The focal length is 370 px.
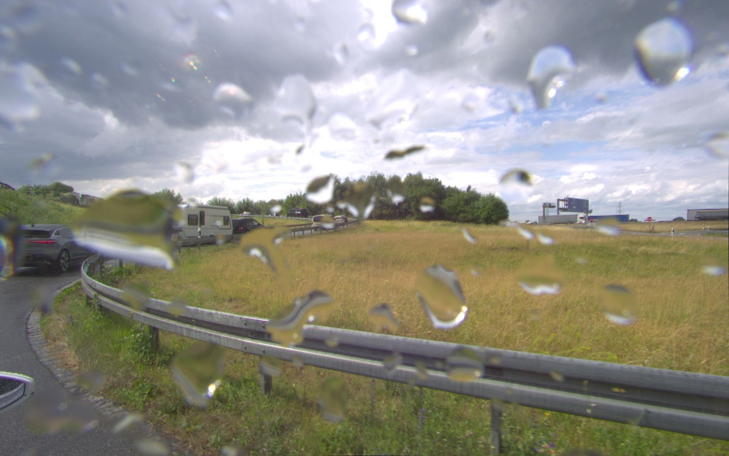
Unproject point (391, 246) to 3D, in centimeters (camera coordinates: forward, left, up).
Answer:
(2626, -189, -76)

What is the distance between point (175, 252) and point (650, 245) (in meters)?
30.8

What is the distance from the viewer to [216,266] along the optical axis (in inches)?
524

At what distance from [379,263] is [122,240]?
2002cm

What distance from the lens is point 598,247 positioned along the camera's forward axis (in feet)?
81.4

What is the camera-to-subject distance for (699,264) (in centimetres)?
1947

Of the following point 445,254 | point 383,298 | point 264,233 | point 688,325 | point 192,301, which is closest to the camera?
point 688,325

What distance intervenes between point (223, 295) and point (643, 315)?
9460 millimetres

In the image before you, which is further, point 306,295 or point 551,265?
point 551,265

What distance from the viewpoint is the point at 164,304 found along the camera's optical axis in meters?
7.86

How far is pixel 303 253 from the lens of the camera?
2092 cm

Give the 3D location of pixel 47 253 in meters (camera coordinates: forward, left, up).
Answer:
(11.40, 9.72, -0.54)

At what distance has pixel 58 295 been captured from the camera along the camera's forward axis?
832cm

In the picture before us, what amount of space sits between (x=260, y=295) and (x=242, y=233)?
23.2 meters

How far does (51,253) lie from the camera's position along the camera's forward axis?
11.4m

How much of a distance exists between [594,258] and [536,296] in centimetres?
1449

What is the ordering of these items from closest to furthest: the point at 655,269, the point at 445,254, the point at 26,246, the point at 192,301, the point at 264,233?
the point at 192,301 → the point at 26,246 → the point at 655,269 → the point at 445,254 → the point at 264,233

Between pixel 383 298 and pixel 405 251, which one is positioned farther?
pixel 405 251

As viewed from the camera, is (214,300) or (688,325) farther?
(214,300)

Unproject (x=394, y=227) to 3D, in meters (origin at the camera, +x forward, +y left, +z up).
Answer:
(62.31, -4.87, 1.30)

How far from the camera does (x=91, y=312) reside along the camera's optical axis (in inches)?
229

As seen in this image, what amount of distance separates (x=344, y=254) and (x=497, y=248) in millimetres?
10904

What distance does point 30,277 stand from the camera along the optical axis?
431 inches
